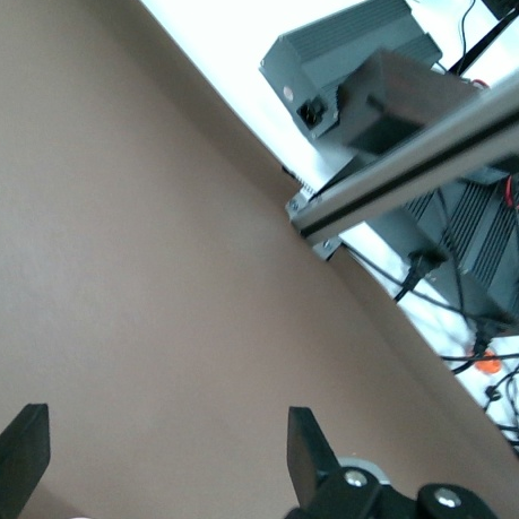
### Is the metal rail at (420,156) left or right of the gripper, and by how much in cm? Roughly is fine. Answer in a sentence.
The off-center distance of the metal rail at (420,156) from the gripper centerline is 18cm to the right.

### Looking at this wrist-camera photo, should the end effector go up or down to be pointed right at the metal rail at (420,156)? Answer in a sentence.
For pointing at the metal rail at (420,156), the required shift in the wrist image is up.

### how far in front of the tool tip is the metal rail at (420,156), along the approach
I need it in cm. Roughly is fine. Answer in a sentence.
In the gripper's forward direction, the gap from the tips to the metal rail at (420,156) measures 17cm.

